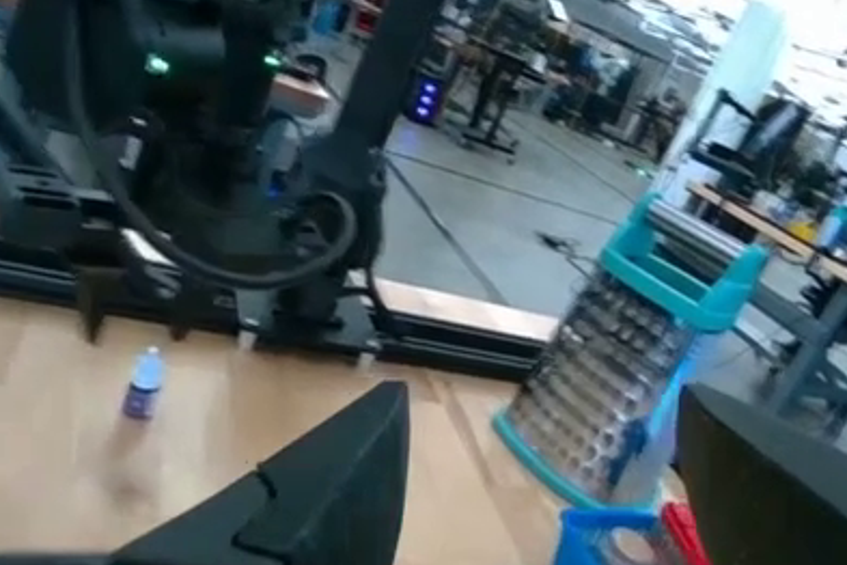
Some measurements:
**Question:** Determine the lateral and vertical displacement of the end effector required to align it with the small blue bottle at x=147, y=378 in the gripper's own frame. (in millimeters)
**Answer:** Move the gripper 230 millimeters to the left and 153 millimeters down.

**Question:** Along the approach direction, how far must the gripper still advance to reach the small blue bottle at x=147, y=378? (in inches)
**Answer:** That'd be 12.1 inches.

